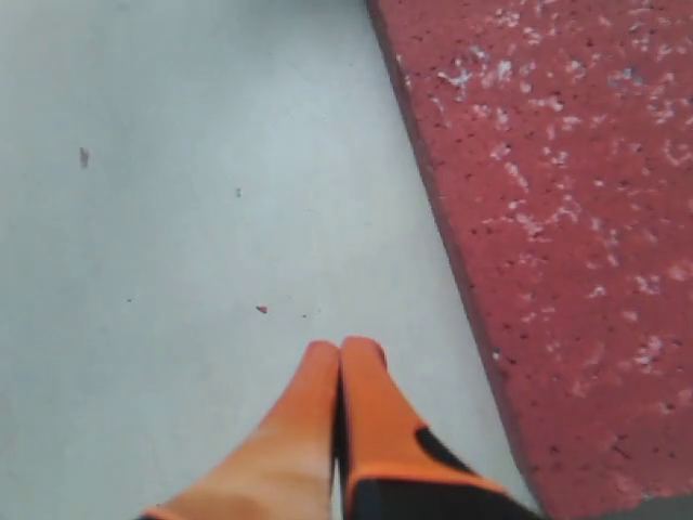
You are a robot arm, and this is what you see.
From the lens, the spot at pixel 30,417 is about 8 in away.
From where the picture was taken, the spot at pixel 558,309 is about 6 in away.
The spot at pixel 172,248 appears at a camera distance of 8 in.
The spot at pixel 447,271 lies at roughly 8 in from the camera.
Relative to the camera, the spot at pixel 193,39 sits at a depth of 9 in.
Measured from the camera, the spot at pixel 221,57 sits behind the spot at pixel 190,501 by 7 in.
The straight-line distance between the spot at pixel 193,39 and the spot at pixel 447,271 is 6 in.
